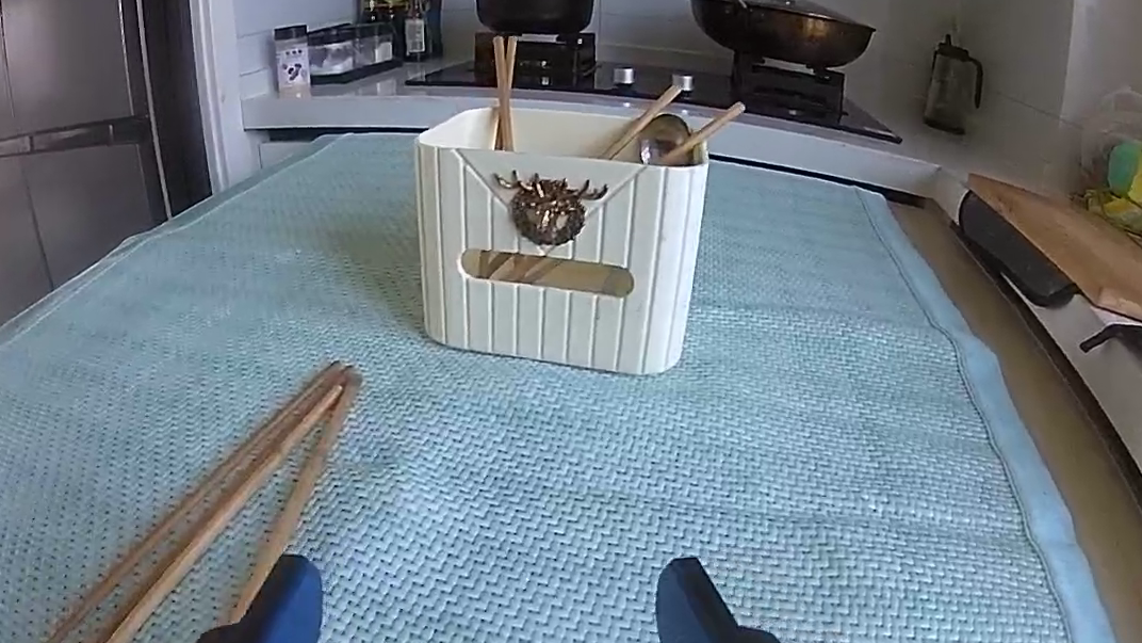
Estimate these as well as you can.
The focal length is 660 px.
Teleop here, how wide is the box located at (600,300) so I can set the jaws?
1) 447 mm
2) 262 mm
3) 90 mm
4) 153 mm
4)
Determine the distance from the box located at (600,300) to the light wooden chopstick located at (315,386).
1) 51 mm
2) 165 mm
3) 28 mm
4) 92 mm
2)
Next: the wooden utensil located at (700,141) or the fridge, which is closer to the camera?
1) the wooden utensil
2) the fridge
1)
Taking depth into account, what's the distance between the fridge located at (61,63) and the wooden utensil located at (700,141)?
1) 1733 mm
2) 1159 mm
2)
